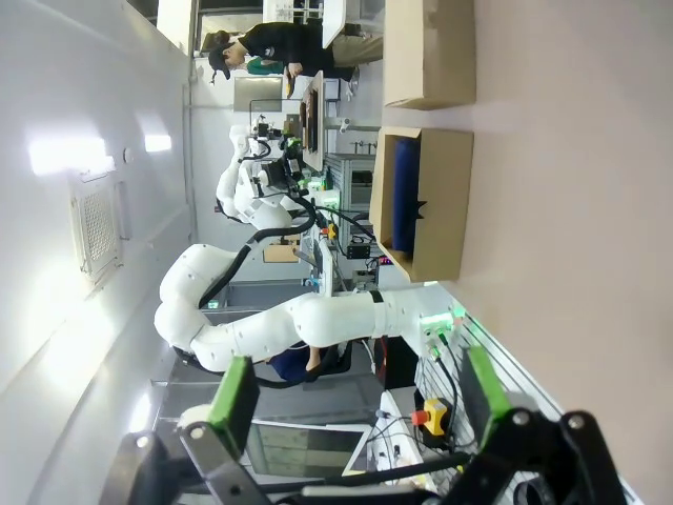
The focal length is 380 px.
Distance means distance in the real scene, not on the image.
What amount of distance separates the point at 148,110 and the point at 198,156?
151.2 centimetres

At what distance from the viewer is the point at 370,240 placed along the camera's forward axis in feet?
8.45

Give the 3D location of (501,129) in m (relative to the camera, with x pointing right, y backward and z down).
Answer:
(0.218, -0.453, -0.173)

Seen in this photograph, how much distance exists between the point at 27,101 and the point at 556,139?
2435 millimetres

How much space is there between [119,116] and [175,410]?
283.1 centimetres

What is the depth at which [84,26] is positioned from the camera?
1.93 m

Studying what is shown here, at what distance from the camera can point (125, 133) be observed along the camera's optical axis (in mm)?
2908

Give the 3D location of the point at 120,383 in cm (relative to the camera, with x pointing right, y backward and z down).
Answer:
(-181.5, -268.4, 103.4)

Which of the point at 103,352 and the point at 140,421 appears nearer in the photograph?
the point at 103,352

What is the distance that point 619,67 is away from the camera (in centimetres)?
24.3

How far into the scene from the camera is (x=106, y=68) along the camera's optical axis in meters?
2.40

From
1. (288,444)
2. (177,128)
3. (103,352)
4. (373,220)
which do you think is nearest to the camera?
(373,220)

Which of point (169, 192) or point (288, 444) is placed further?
point (169, 192)

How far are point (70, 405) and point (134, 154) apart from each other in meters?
2.31

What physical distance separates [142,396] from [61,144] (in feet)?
7.67

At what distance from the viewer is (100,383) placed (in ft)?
7.70

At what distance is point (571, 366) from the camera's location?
339mm

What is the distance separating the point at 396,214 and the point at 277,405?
3.35m

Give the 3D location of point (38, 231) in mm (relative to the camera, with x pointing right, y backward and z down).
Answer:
(-1754, -1723, -162)

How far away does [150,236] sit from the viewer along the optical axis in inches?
141.21

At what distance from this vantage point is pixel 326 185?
8.890 feet

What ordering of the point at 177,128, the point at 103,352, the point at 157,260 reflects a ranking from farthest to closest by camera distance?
the point at 177,128
the point at 157,260
the point at 103,352

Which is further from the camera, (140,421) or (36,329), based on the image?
(140,421)
